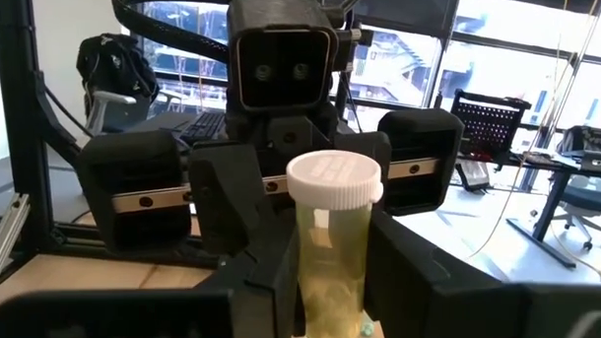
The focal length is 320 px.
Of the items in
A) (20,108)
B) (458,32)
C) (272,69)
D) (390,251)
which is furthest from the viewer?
(458,32)

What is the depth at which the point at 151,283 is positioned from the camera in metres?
0.50

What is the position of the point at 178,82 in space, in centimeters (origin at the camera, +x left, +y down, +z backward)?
(130.3, -93.0, -340.5)

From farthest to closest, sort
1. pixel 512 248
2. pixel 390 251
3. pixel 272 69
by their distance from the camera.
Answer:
pixel 512 248 → pixel 272 69 → pixel 390 251

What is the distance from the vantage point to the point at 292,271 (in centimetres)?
8.3

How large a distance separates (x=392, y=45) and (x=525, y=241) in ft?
7.59

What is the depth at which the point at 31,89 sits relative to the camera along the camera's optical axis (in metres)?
0.44

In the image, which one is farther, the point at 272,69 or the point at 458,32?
the point at 458,32

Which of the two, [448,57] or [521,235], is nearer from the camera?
[521,235]

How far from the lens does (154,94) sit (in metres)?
2.44

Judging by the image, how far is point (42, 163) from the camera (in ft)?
1.58

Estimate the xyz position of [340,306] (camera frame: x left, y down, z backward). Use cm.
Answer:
(-1.2, 4.3, -9.9)

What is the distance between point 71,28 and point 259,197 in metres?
3.36

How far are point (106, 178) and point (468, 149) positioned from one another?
2343mm

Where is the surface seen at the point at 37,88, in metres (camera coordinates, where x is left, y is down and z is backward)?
(0.370, -0.114, -0.446)

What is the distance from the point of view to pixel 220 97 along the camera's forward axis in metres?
3.45

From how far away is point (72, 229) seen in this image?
56.4 cm

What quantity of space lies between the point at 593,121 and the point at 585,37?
97.7 centimetres

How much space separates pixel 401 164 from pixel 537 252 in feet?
10.36

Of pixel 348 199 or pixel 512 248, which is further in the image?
pixel 512 248

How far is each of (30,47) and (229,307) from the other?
565 mm

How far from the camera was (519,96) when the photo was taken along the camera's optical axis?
360.7cm

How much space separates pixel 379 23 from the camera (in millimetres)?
3374
